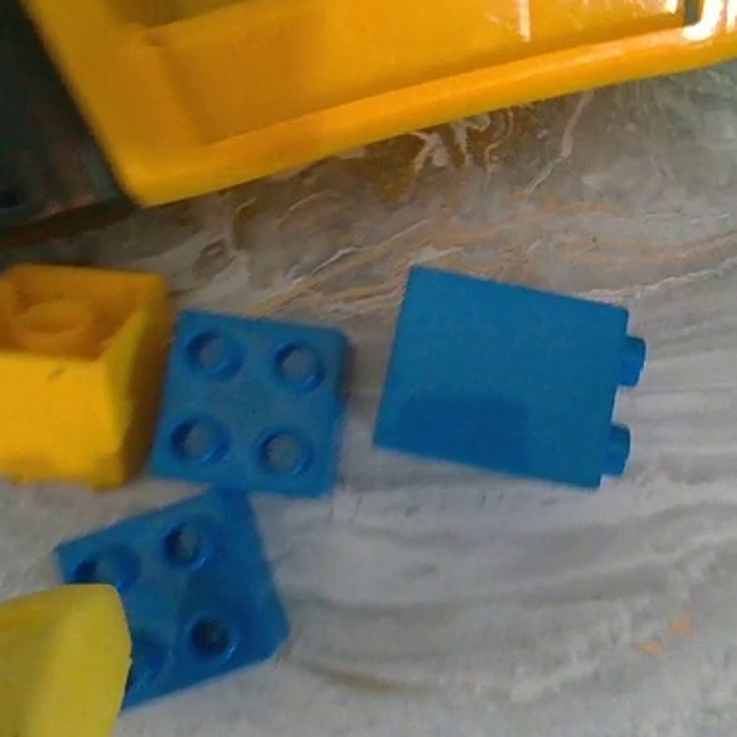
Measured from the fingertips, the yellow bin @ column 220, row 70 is 3.7 in away.
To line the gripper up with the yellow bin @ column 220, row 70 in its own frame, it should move 1.5 in to the left and 2.2 in up.
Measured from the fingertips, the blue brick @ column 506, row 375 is 1.9 in away.
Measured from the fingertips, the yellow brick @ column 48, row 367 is 3.3 in away.
